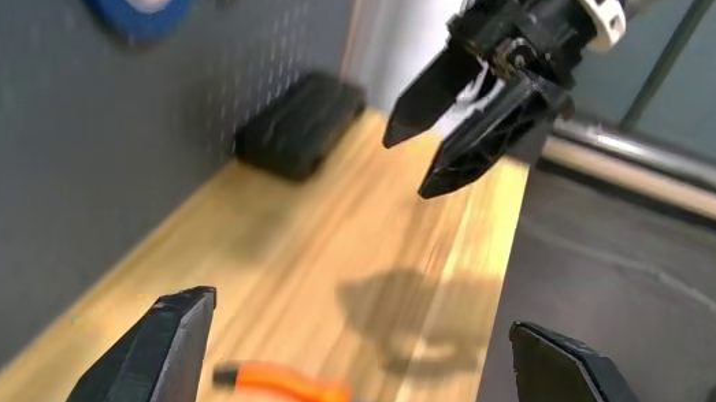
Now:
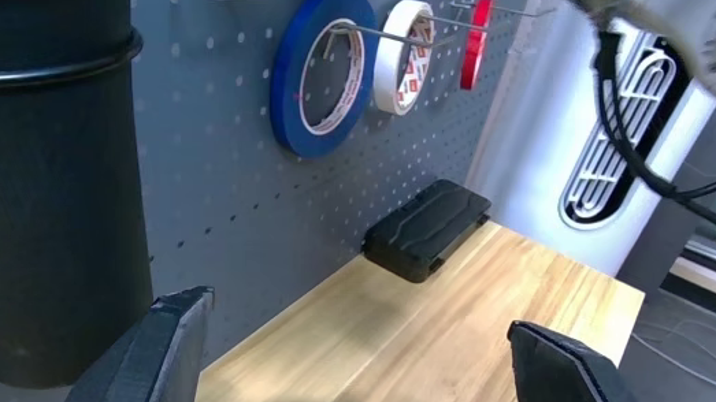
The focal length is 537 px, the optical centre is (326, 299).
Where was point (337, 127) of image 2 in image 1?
[172, 1]
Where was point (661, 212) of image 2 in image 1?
hidden
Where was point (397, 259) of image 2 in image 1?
[274, 161]
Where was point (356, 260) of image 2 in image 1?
[228, 167]
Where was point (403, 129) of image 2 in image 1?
[257, 5]
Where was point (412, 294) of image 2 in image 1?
[294, 199]
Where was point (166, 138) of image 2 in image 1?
out of view
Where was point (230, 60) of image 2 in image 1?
out of view
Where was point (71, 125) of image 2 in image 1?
out of view
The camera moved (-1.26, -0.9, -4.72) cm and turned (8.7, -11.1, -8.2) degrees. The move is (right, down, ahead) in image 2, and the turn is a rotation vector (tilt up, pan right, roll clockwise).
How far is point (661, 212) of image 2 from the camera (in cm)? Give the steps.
Same point in image 1: hidden, so can't triangulate
Depth by eye ≈ 111.7 cm
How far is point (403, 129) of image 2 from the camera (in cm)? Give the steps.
Same point in image 1: (257, 5)
Lens distortion: small
With the camera's turn undone = (257, 5) rotated by (-8.7, 11.1, 8.2) degrees = (397, 104)
Parallax in y = 104 − 129 = -25 px
Pixels from centre = 104 − 299 = -195 px
Depth = (focal length × move down − pixels from centre × move ahead) / parallax = (537 × (-0.9) − (-195) × (-4.72)) / (-25) = (-483.3 − 920.4) / (-25) = -1403.7 / (-25) = 56.1 cm
